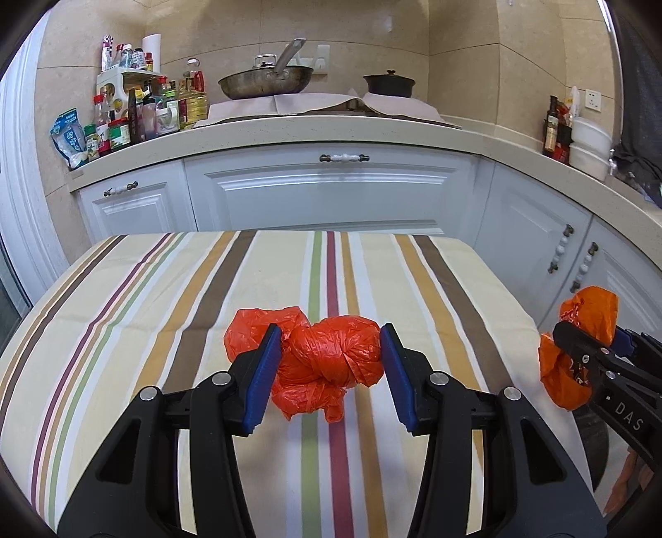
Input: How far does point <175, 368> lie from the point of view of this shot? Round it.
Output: 7 in.
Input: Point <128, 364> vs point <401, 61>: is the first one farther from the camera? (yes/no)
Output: No.
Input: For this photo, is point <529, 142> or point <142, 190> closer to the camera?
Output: Point <142, 190>.
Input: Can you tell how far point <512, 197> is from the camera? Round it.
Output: 21 in.
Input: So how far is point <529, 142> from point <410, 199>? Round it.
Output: 22 in.
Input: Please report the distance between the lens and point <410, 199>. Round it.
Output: 26 in.
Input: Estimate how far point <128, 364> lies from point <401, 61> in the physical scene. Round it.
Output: 53 in.
